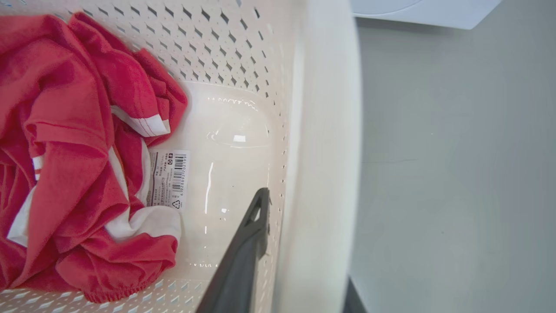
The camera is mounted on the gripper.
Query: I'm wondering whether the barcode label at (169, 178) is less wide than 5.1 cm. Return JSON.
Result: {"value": true}
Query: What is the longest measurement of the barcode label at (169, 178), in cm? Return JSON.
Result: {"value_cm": 4.8}
